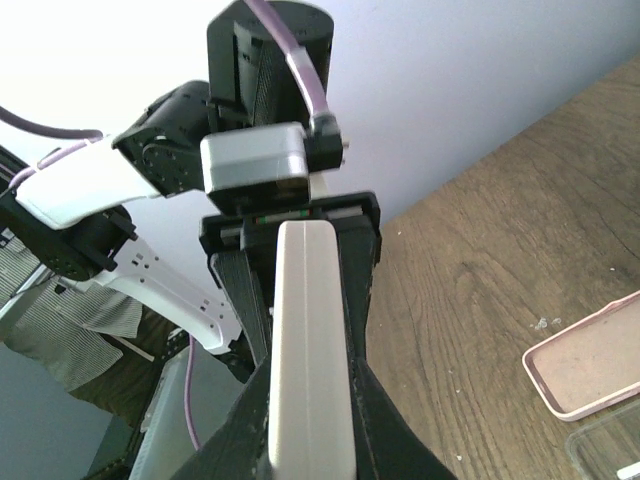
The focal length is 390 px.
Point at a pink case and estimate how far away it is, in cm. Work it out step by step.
Location: (583, 370)
Endpoints: (578, 322), (621, 400)
Apparent size = sqrt((621 - 578)**2 + (400 - 322)**2) = 89 px
Actual size ~ 7.8 cm
Depth = focal length * actual size / apparent size = 390 * 7.8 / 89 = 34.2 cm
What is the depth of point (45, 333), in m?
1.086
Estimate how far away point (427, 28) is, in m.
0.624
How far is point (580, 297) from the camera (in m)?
0.405
